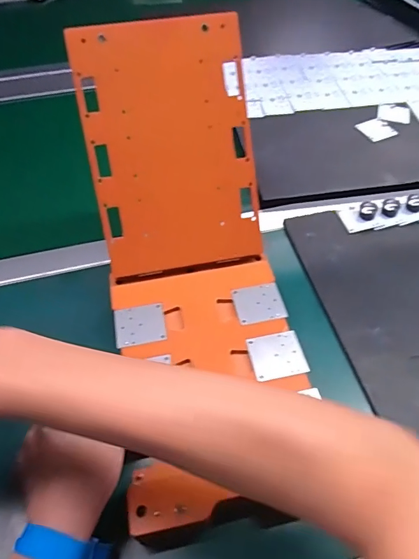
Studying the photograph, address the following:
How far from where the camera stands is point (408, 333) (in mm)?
441

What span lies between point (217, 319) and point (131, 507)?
7.01 inches

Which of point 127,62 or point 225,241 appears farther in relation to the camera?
point 225,241

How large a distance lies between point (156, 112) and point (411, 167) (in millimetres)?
373

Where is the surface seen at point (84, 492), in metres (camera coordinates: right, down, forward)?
(-0.087, 0.149, 0.294)

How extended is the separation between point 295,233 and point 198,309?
0.179 m

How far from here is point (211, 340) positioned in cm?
40.1

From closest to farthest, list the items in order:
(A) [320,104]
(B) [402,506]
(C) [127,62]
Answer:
(B) [402,506] → (C) [127,62] → (A) [320,104]

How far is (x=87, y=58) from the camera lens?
1.241 ft

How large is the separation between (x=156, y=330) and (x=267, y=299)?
11.4cm

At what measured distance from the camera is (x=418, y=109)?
65.9 cm

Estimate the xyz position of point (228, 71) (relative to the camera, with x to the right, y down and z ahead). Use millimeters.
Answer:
(33, -349, 707)

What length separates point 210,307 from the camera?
0.424 m

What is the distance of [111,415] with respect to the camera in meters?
0.230

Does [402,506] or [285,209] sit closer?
[402,506]

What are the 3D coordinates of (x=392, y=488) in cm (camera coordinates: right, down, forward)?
(9.3, 10.6, 21.3)

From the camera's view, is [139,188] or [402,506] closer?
[402,506]

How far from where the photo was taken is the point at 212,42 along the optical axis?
39.2cm

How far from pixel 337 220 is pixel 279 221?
73 millimetres

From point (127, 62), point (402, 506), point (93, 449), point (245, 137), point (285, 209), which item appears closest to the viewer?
point (402, 506)

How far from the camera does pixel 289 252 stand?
505 mm

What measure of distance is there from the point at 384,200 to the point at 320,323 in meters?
0.203

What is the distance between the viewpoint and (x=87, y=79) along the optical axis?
383mm
